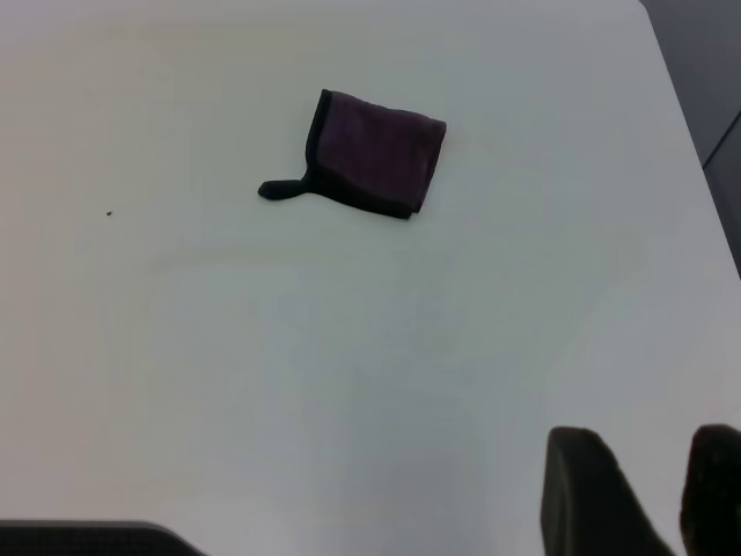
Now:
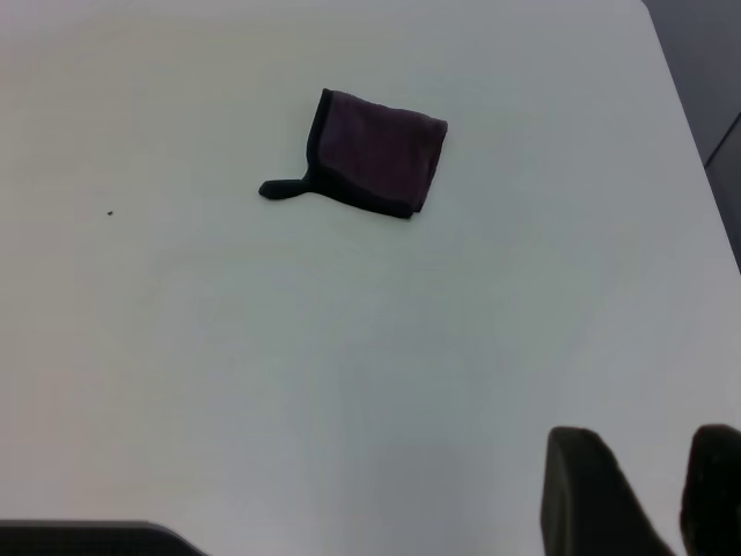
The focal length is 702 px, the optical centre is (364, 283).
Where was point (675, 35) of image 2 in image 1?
[674, 35]
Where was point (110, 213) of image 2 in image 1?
[108, 213]
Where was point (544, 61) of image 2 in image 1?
[543, 62]
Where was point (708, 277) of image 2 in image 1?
[706, 277]
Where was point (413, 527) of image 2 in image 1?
[412, 527]
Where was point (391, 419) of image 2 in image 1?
[390, 420]
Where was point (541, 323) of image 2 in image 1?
[540, 323]
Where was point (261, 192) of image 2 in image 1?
[260, 193]
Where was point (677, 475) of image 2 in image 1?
[676, 475]
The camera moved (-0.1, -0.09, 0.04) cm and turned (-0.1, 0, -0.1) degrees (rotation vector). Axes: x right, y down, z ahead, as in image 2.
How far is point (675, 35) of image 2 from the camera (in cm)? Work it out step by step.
Match in image 1: (674, 35)
Lens distortion: small
Corrected for the turn = (674, 35) rotated by (0.1, 0, 0.1) degrees = (675, 34)
Shift in y = 34 - 35 = -1 px, too small to triangulate
Depth ≈ 88.9 cm
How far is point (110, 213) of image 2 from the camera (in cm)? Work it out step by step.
Match in image 1: (108, 213)
Lens distortion: small
Corrected for the turn = (108, 213) rotated by (0.1, 0, 0.1) degrees = (108, 211)
Shift in x = 108 - 110 = -2 px, too small to triangulate
Depth ≈ 58.1 cm
